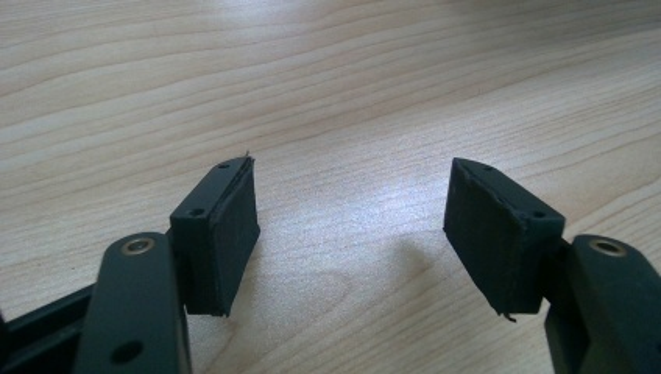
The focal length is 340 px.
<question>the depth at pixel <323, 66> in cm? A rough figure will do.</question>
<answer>15</answer>
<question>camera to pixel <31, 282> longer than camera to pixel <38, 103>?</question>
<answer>no</answer>
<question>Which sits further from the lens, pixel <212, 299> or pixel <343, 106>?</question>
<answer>pixel <343, 106></answer>
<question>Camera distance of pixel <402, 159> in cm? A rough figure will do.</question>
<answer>13</answer>
